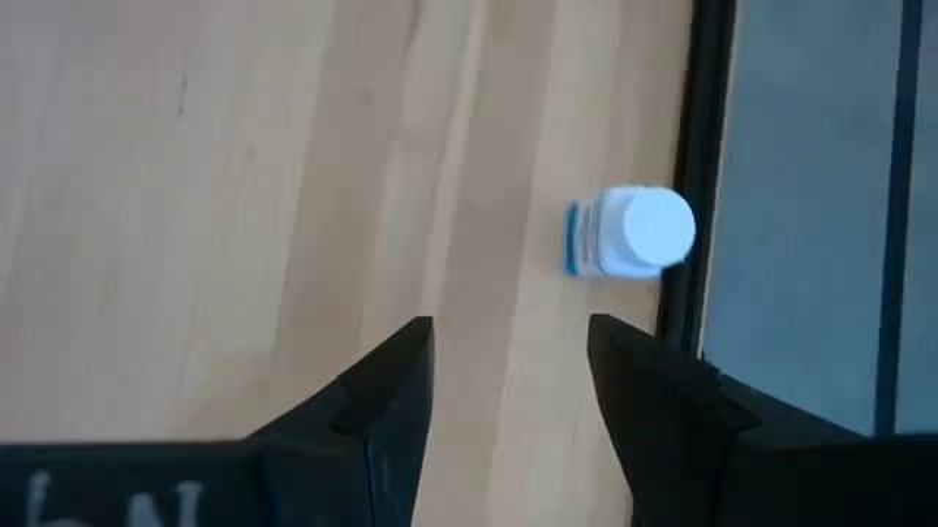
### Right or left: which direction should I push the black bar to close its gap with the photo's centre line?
left

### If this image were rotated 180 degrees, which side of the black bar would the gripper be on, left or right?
right

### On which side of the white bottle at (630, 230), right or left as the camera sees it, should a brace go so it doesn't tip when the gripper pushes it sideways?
right

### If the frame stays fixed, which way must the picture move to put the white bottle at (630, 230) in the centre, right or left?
left

